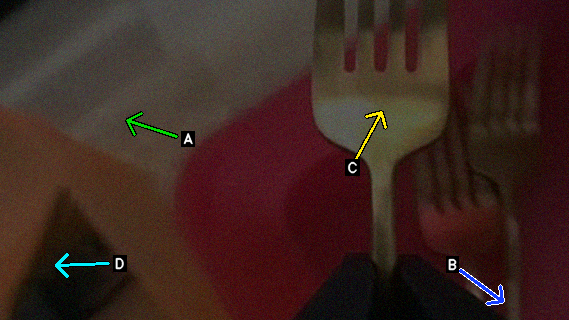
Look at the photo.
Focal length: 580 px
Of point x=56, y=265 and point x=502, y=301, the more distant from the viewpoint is point x=56, y=265.
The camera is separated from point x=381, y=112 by 11.0cm.
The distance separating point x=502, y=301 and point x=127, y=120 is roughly 15.4cm.
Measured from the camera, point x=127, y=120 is 23.0cm away.
